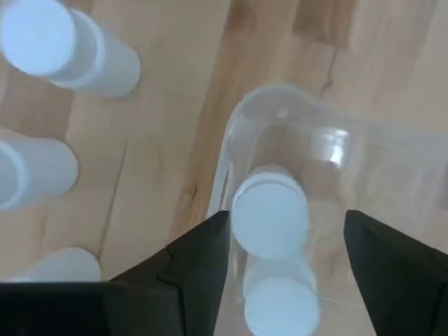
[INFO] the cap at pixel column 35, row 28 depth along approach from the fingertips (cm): 5.2
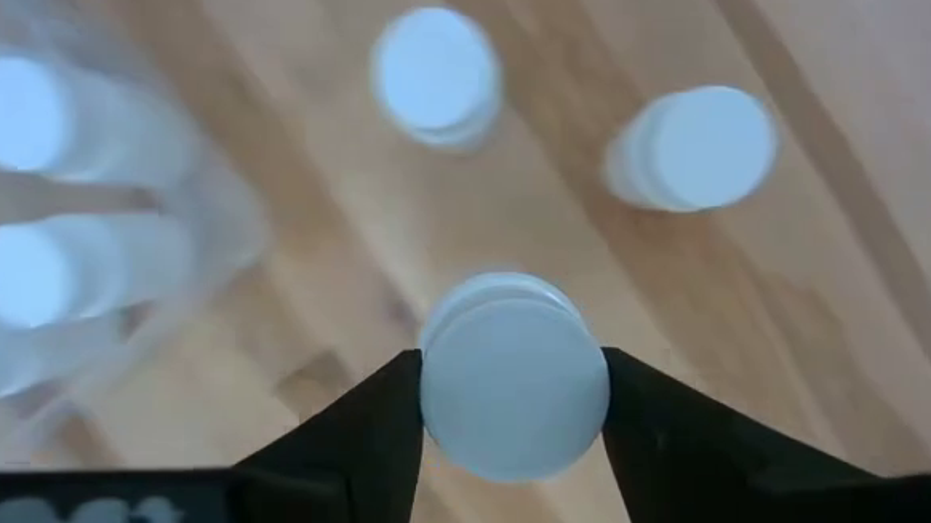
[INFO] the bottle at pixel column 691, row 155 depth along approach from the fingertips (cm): 5.9
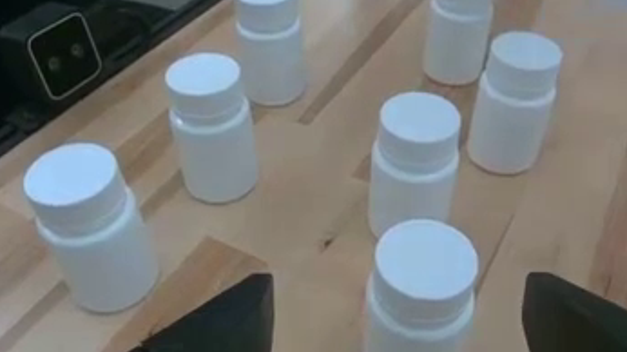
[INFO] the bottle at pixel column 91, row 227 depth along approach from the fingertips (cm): 11.6
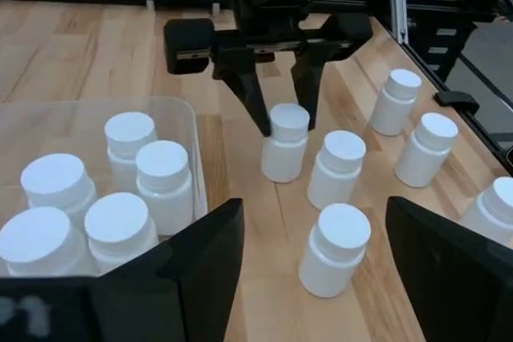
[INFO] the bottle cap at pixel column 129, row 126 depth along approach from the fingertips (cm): 15.6
